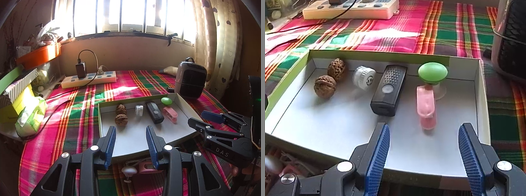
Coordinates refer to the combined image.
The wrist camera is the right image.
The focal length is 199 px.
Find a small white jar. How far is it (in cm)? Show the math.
Position in the image: (363, 77)
Edges: (359, 88), (367, 67)
Span in the image = √((367 - 359)² + (88 - 67)²) = 22 px
Actual span ≈ 2.6 cm
Distance from the camera = focal length × actual span / span in the image = 199 × 2.6 / 22 = 23.5 cm
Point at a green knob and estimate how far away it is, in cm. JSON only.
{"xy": [433, 71], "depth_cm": 21.8}
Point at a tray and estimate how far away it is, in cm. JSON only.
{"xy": [483, 101], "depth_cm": 19.1}
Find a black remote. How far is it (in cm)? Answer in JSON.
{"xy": [389, 94], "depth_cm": 20.5}
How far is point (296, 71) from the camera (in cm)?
22.9
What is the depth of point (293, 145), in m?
0.14
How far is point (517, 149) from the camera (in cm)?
17.6
